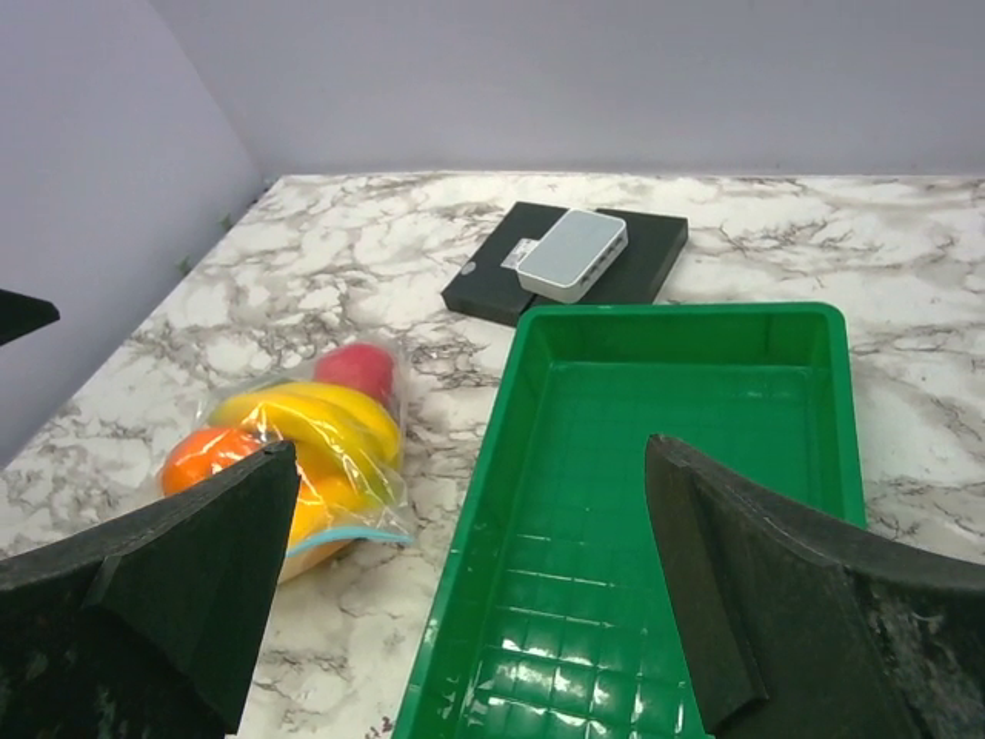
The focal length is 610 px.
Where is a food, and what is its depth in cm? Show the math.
Location: (210, 450)
Endpoints: (162, 475), (244, 431)
Span in pixels = √((244 - 162)² + (475 - 431)²) = 93 px
Actual span ≈ 6.3 cm
Depth = focal length · actual span / span in pixels = 610 · 6.3 / 93 = 41.3 cm
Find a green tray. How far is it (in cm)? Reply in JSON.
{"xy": [551, 639], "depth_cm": 40.3}
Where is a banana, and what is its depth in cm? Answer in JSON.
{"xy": [302, 419], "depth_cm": 43.8}
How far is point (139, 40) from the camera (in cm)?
81.2
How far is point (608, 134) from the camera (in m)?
0.702
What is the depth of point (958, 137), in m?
0.557
